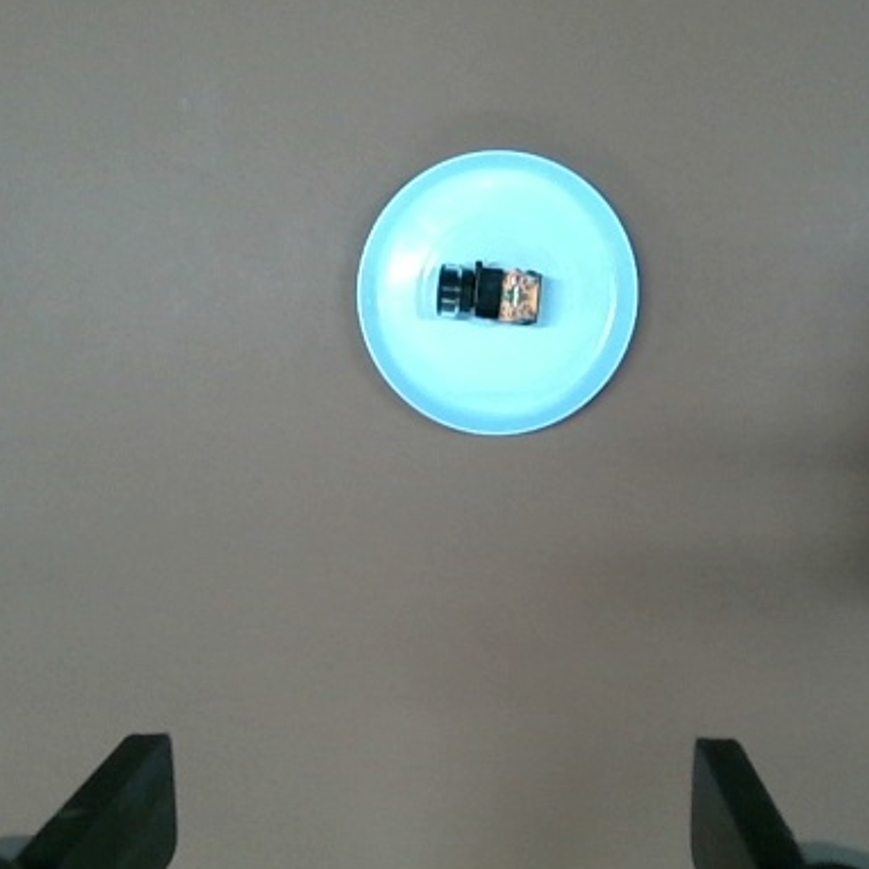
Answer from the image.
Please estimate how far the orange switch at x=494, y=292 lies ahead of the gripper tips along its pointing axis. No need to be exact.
About 41 cm
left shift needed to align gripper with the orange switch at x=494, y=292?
Nope
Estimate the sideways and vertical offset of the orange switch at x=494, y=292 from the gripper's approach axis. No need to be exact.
Right 1 cm, then up 13 cm
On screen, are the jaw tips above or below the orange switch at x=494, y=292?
Below
